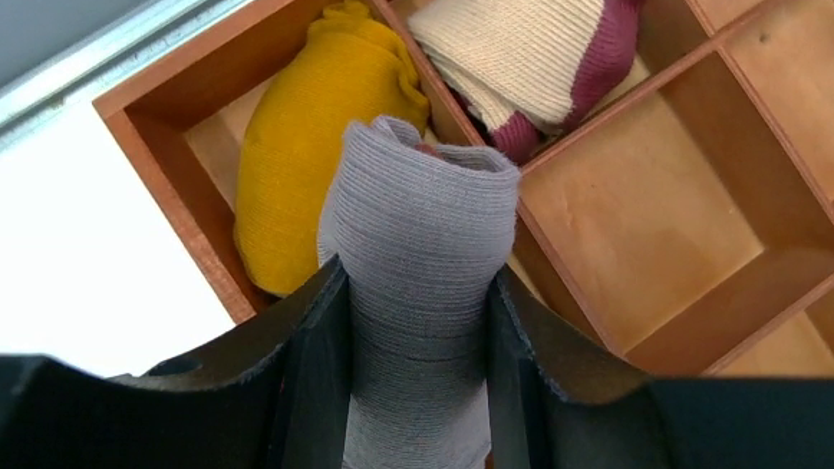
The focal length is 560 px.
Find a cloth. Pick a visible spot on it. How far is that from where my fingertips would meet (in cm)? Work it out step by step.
Where the fingertips would meet: pixel (423, 267), depth ≈ 14.9 cm
Cloth: pixel (353, 73), depth ≈ 16.9 cm
Forward = object depth − fingertip depth = 16.9 − 14.9 = 2.0 cm
Right of the fingertips ≈ -2.2 cm
Down from the fingertips ≈ -5.6 cm
Straight-line distance = √(forward² + right² + down²) = √(2.0² + (-2.2)² + (-5.6)²) = 6.3 cm
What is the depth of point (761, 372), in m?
0.221
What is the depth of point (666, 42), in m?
0.201
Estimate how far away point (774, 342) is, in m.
0.222
